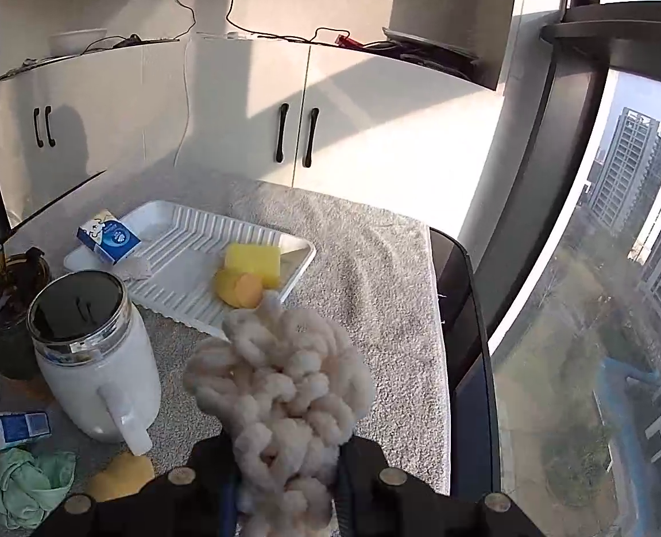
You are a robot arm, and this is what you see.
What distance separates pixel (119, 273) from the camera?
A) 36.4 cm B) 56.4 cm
A)
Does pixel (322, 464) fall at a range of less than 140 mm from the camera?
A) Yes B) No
A)
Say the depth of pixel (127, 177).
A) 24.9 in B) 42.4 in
A)
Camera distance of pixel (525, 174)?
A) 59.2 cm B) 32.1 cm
A)
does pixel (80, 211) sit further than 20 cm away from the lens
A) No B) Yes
B)
